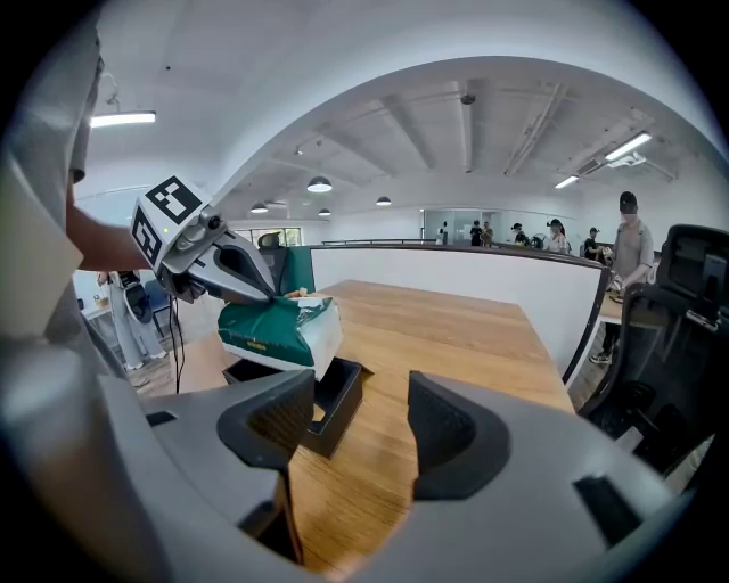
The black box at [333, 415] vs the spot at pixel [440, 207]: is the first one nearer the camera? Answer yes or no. yes
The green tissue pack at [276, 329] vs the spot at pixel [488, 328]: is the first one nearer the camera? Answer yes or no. yes
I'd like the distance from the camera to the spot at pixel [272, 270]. It's about 157.5 cm away.
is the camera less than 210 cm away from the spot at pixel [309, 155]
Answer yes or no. no
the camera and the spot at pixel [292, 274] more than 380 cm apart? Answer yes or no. no
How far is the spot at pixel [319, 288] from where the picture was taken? Maybe 140.6 cm.
